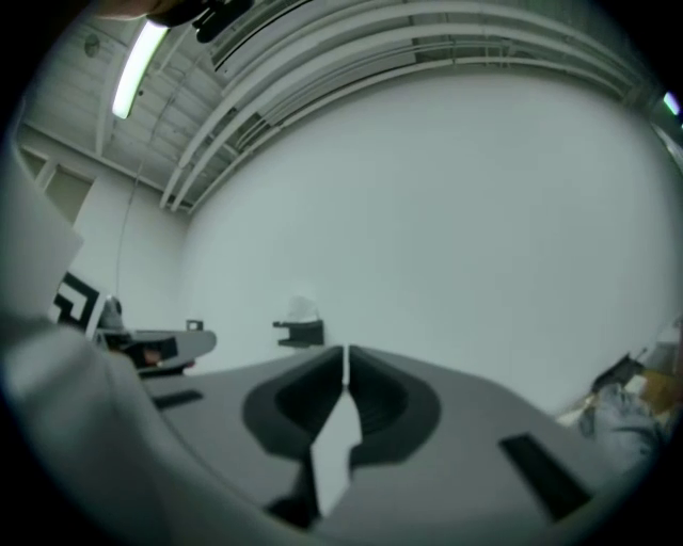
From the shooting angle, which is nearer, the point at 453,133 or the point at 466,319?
the point at 466,319

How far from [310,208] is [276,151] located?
790 millimetres

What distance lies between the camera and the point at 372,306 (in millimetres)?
503

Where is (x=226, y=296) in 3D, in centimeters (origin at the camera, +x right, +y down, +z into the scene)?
(-75.3, 18.8, 87.2)

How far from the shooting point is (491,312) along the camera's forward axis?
35.3 centimetres

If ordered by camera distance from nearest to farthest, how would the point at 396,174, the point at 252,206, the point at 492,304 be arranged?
the point at 492,304, the point at 396,174, the point at 252,206

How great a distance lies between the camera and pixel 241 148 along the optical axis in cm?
119.1

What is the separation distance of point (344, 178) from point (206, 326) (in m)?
1.377

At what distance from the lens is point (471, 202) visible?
433 millimetres

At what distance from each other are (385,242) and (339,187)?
1.137 ft

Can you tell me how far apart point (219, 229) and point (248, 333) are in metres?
0.971

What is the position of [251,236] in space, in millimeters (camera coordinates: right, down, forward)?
(-569, -189, 878)

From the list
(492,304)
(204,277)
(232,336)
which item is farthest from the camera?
(204,277)

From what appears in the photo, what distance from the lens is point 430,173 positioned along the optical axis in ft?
1.677

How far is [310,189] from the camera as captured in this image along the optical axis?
747 mm

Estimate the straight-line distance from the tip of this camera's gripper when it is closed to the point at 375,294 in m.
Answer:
0.417

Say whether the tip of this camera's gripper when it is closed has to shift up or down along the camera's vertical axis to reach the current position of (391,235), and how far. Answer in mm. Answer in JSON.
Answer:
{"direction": "up", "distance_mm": 163}

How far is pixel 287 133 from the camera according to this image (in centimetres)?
105.8

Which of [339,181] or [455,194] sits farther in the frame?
[339,181]

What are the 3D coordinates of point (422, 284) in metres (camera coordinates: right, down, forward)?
(0.232, 0.051, 0.456)

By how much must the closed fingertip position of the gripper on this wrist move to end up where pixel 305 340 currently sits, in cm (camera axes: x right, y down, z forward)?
(-14.4, 22.7, 46.2)

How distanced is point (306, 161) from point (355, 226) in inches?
22.96

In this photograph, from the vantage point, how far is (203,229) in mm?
1375

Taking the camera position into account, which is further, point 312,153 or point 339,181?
point 312,153

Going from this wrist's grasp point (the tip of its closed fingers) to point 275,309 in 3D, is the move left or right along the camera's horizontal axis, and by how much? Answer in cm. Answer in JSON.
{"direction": "left", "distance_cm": 30.5}

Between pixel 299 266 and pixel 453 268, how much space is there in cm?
57.0

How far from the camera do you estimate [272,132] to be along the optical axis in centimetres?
101.2
